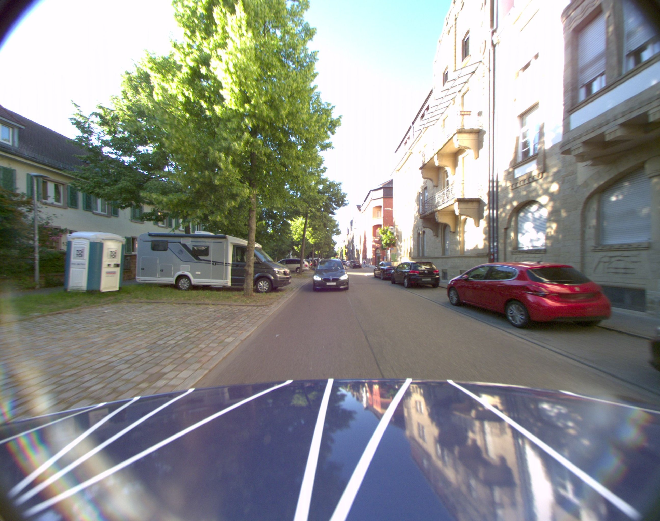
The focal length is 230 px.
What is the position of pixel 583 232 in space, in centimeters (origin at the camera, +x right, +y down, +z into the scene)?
(749, -92, 689)

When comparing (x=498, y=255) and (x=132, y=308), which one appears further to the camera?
(x=498, y=255)

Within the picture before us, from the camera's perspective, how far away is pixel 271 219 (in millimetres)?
22389

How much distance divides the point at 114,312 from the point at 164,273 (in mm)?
3789

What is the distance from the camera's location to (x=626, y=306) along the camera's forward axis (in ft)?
19.9

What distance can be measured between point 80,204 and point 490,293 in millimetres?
22634

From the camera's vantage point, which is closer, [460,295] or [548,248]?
[460,295]

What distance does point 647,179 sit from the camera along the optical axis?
5.52m

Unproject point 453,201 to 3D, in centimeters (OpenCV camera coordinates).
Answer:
(748, -378, 1425)

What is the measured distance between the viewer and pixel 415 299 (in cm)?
1002

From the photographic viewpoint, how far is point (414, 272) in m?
11.9

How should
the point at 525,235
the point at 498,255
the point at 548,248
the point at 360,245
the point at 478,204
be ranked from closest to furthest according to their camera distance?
the point at 548,248 < the point at 525,235 < the point at 498,255 < the point at 478,204 < the point at 360,245

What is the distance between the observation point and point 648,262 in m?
5.52

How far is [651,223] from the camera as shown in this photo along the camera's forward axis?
5.54 m

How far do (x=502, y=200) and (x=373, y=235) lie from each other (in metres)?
34.2

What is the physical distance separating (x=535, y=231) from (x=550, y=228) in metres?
0.87

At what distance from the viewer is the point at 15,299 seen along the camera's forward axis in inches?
318

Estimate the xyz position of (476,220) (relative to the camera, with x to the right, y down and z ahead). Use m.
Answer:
(7.29, -2.12, 11.64)

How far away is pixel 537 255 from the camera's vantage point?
878cm

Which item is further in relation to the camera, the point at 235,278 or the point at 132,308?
the point at 235,278

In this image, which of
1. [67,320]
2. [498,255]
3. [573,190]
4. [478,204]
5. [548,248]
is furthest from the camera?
[478,204]

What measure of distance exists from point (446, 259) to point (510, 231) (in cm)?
506

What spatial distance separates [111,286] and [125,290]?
572 mm
